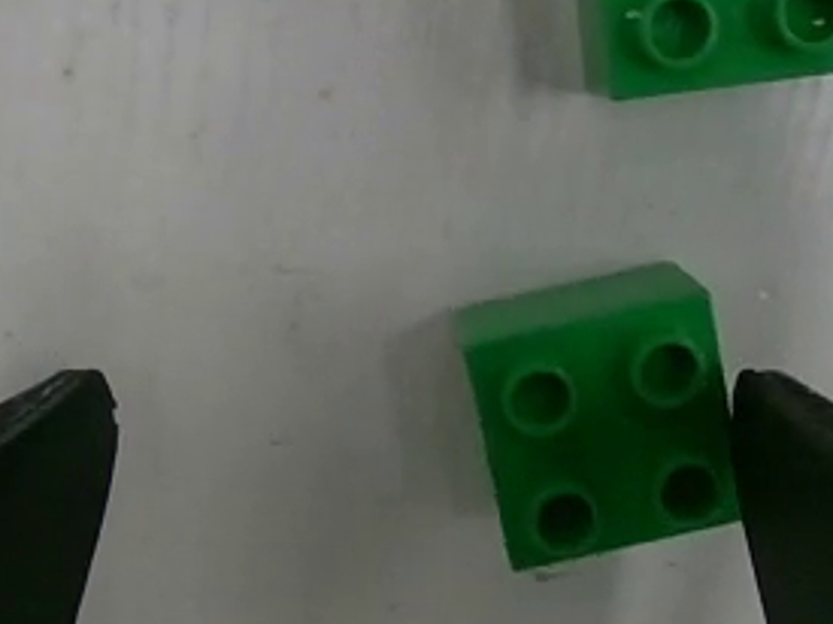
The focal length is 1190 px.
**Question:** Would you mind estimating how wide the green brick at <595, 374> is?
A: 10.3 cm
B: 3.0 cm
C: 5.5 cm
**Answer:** B

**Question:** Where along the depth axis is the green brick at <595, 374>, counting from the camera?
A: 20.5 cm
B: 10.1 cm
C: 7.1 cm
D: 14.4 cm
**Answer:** D

